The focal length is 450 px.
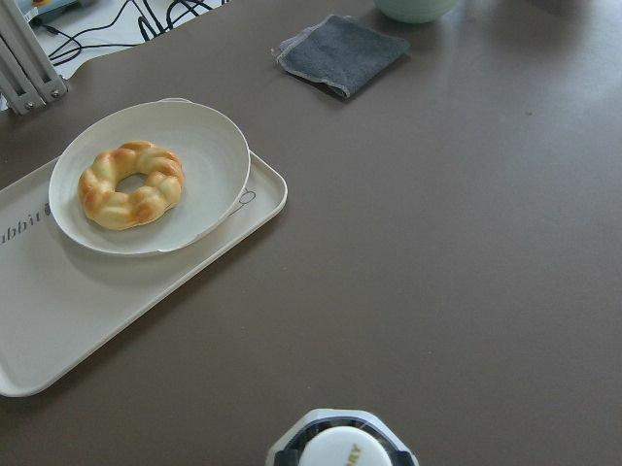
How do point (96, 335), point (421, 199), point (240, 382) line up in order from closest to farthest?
point (240, 382), point (96, 335), point (421, 199)

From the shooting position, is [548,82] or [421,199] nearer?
[421,199]

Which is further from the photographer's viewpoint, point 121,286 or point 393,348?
point 121,286

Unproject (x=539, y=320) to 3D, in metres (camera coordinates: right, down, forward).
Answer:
(0.193, 0.072, 0.381)

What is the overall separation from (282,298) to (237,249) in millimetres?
68

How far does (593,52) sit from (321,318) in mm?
501

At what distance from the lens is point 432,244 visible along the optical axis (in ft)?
1.40

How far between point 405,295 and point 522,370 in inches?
4.25

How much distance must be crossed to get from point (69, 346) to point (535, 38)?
0.65 meters

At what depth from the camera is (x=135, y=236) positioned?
43.5 cm

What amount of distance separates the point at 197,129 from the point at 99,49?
1.414ft

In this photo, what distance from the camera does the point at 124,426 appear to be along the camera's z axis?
1.135 feet

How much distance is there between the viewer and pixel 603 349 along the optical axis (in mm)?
365

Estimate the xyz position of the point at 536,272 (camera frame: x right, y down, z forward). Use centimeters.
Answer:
(20.3, 3.3, 40.6)

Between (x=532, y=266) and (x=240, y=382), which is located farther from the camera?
(x=532, y=266)

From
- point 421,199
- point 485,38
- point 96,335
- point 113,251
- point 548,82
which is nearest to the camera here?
point 96,335

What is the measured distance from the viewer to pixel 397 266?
1.359 ft

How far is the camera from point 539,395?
34.8 centimetres

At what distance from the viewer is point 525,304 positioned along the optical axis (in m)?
0.39

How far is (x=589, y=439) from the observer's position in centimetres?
33.0

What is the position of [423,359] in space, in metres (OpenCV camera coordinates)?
(0.091, 0.101, 0.366)

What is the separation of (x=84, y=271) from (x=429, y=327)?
31.6 cm

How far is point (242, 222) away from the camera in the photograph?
0.44 metres
